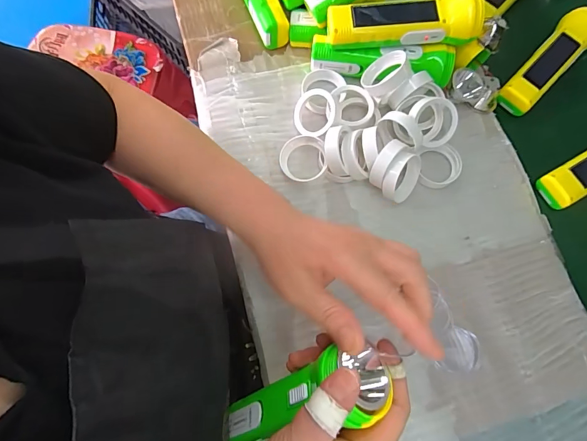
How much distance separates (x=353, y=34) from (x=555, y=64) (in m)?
0.241

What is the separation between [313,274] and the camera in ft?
0.850

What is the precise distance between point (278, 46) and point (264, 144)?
139mm

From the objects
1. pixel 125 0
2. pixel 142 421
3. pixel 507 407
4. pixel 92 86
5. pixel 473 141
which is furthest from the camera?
pixel 125 0

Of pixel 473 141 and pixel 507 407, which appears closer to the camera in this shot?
pixel 507 407

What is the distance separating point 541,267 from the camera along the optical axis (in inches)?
14.71

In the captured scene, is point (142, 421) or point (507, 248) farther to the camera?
point (507, 248)

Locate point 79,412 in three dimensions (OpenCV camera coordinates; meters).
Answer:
(-0.091, 0.082, 0.160)

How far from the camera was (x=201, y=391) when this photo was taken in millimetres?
234

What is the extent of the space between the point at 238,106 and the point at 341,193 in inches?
6.19

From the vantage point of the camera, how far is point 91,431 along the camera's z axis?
161mm

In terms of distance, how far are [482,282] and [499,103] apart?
22.0 centimetres

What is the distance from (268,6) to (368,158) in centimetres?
22.0

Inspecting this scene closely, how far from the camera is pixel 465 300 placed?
0.368 metres

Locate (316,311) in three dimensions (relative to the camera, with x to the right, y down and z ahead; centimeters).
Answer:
(1.6, 5.9, 24.1)

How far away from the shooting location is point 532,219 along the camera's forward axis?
15.34 inches

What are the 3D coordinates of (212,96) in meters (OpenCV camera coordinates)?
(-0.095, -0.146, 0.432)

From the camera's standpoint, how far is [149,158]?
0.302 m

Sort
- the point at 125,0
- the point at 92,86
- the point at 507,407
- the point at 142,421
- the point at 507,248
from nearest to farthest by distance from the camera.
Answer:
the point at 142,421, the point at 92,86, the point at 507,407, the point at 507,248, the point at 125,0

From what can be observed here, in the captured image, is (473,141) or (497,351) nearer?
(497,351)

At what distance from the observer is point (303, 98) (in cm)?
41.2

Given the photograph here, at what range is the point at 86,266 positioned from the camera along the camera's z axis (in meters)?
0.181
